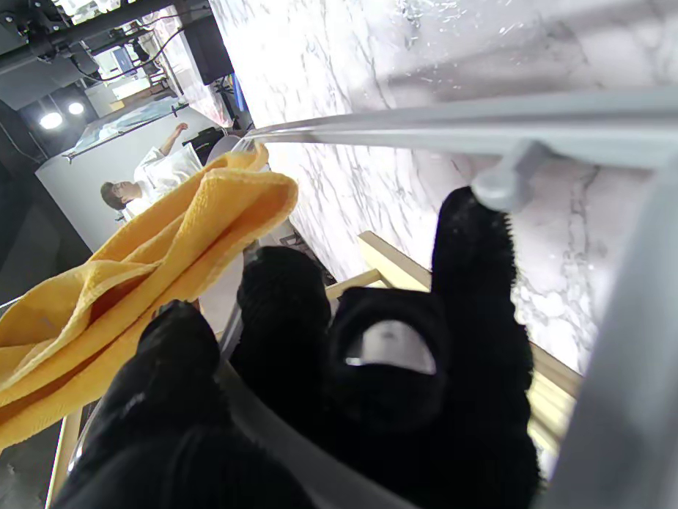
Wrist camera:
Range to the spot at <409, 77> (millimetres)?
272 mm
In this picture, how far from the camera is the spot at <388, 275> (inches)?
17.1 in
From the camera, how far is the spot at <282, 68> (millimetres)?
493 mm
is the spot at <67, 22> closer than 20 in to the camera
No
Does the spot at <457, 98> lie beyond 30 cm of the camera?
No
